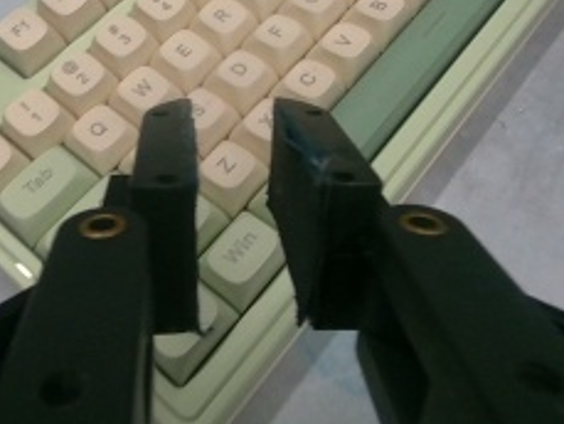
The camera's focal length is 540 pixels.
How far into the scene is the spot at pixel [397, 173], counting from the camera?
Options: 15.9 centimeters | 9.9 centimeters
15.9 centimeters
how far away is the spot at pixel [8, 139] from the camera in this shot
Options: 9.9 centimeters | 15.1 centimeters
15.1 centimeters
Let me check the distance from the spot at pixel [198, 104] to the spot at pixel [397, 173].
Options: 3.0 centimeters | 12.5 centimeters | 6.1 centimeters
6.1 centimeters
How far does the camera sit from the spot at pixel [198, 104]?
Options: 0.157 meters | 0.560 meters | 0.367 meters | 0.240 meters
0.157 meters
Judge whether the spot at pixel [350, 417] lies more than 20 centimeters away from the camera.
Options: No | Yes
No
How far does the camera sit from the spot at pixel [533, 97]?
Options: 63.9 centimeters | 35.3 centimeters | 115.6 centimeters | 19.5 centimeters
19.5 centimeters
